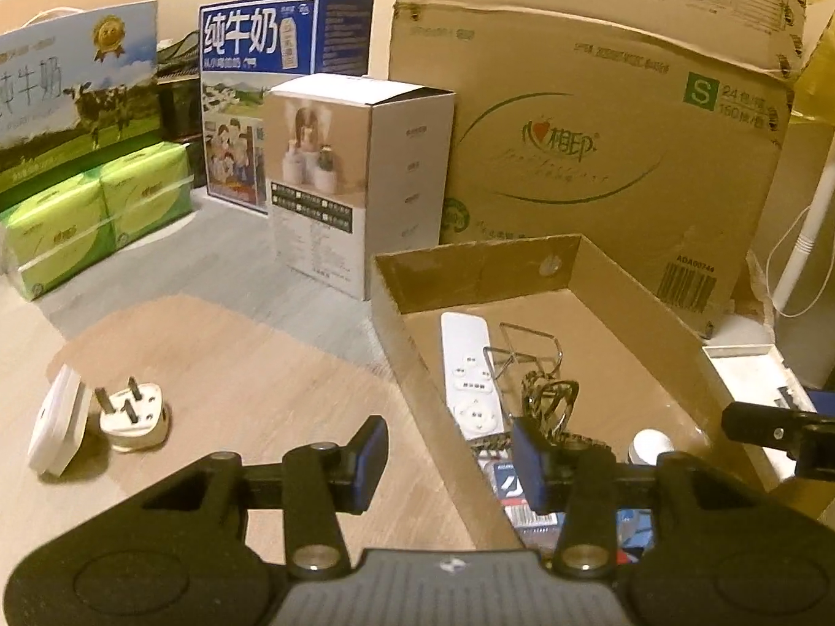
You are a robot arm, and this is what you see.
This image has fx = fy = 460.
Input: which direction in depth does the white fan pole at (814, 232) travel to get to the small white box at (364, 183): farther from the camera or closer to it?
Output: Closer.
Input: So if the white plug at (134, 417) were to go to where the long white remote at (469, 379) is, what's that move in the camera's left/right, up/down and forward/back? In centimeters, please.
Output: Right by 22.0 cm, up by 2.1 cm, forward by 7.8 cm.
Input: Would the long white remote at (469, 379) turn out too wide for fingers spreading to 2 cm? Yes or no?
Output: Yes.
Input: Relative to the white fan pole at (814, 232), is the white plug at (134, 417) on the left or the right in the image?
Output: Left.
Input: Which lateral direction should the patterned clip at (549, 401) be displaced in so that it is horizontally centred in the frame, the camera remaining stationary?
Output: Left.
